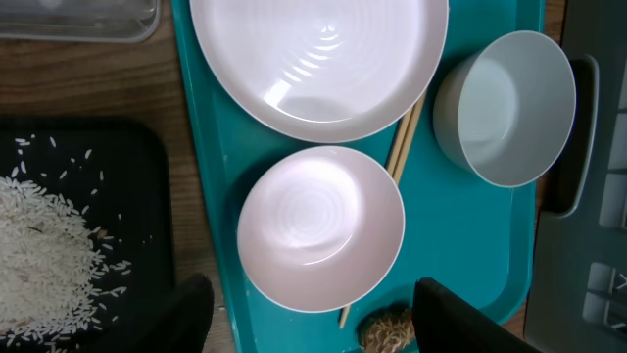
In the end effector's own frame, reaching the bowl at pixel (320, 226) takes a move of 0.2 inches to the right, 3.1 inches down and 5.7 inches forward.
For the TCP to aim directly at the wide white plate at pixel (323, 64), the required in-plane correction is 0.3 inches to the right and 1.7 inches up.
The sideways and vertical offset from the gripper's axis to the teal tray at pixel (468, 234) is 6.0 inches to the right and 4.6 inches down.
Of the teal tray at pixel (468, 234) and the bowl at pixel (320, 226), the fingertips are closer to the bowl.
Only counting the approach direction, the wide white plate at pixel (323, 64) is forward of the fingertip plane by 7.2 inches.
